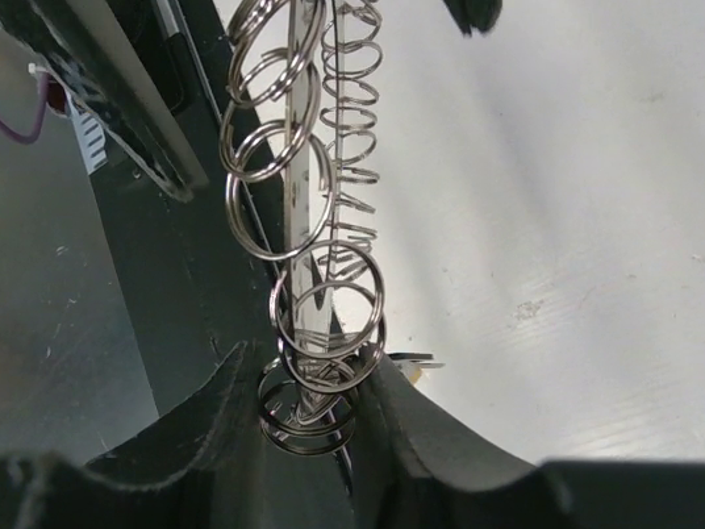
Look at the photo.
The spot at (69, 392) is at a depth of 45.9 centimetres.
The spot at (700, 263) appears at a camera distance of 32.0 centimetres.
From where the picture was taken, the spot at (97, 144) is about 47.9 centimetres away.
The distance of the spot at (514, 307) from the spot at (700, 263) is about 9.9 centimetres.
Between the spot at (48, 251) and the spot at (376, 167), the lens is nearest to the spot at (376, 167).
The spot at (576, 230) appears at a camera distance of 34.3 centimetres.
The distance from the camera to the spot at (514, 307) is 34.9 centimetres.
